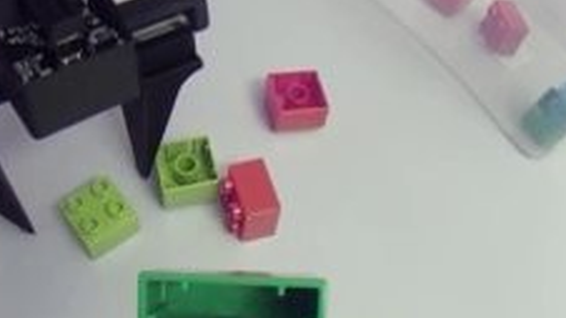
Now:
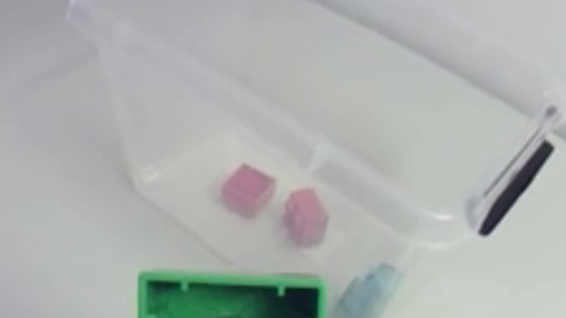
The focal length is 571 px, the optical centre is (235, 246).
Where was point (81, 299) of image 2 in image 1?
[285, 54]
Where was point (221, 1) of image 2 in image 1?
out of view
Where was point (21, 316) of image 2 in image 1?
[217, 56]
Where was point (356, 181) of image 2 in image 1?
out of view
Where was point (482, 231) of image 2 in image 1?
out of view
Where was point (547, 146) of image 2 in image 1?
out of view
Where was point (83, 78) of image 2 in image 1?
out of view
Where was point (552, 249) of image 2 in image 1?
out of view
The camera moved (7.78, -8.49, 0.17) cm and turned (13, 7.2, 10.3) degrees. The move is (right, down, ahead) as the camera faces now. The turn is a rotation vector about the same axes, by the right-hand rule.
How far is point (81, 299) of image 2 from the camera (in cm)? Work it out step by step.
In image 1: (285, 54)
Lens distortion: too large to triangulate
Estimated depth ≈ 39.8 cm
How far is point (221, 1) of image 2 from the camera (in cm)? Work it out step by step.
In image 1: out of view, so can't triangulate
Estimated depth ≈ 42.8 cm
